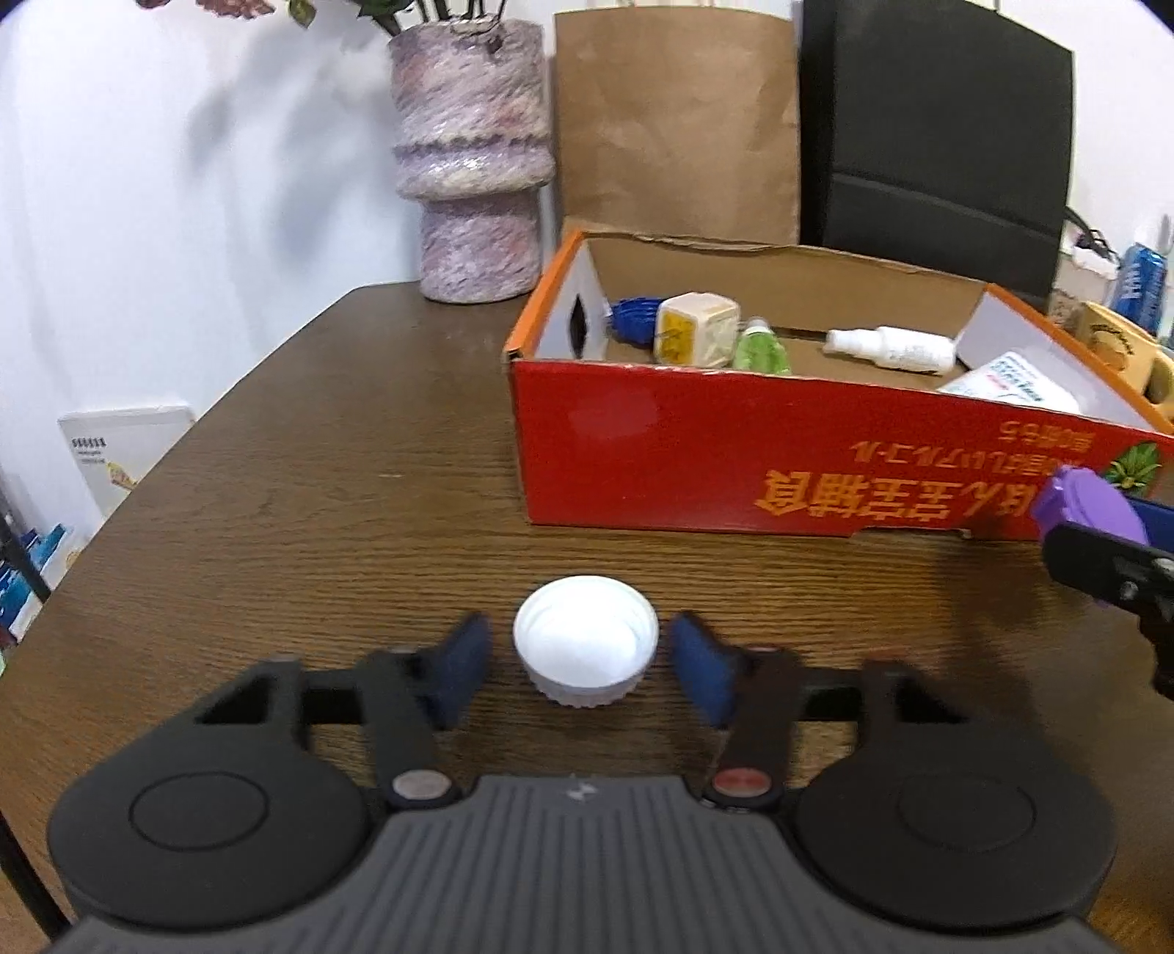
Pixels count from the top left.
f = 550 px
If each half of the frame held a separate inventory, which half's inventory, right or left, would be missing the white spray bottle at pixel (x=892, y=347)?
left
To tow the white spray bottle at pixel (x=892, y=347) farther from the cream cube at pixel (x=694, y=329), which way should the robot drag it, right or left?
right
